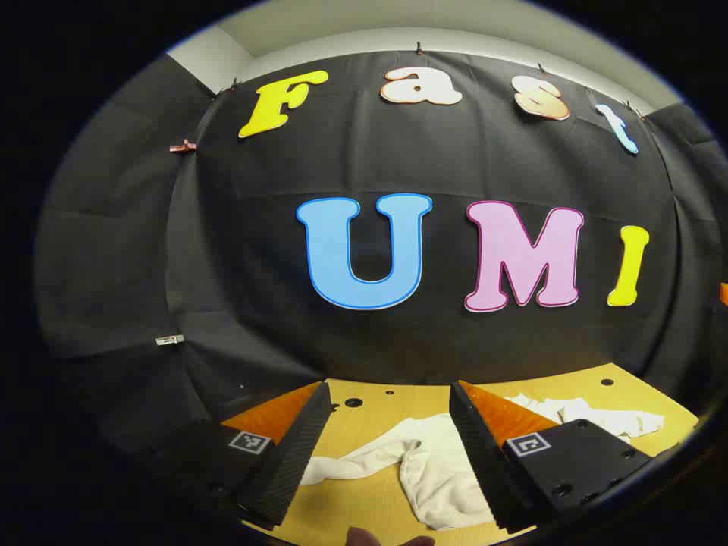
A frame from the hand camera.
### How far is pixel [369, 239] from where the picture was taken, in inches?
Roughly 23.5in.

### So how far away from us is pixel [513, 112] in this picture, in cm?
It's about 45.5cm away.

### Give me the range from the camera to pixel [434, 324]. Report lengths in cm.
The depth is 61.6cm.

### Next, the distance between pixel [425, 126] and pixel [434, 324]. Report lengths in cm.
Close to 61.1cm.

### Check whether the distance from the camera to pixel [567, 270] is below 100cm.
Yes.

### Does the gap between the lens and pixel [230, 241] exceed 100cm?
No.

